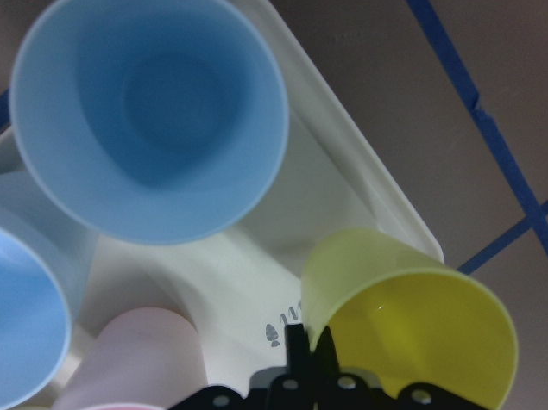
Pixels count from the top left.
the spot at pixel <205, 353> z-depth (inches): 9.3
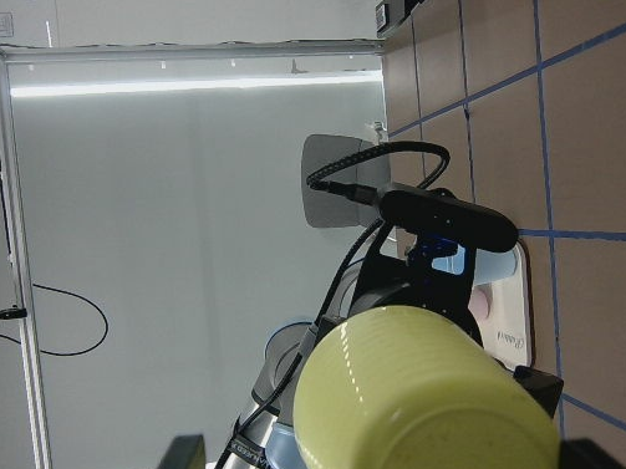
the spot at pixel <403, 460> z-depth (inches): 5.5
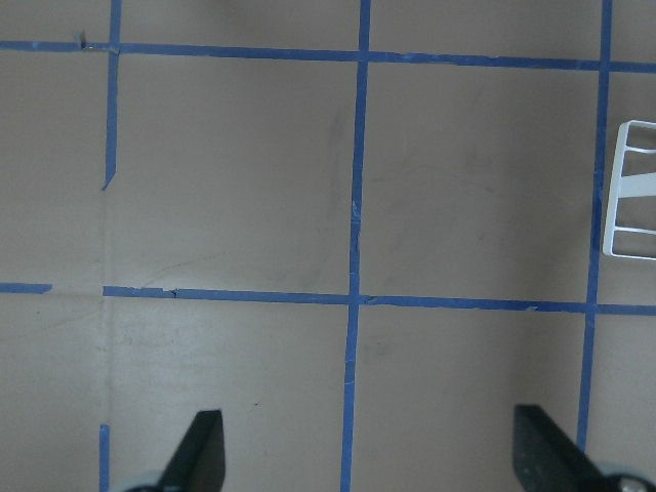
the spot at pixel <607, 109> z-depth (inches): 18.5
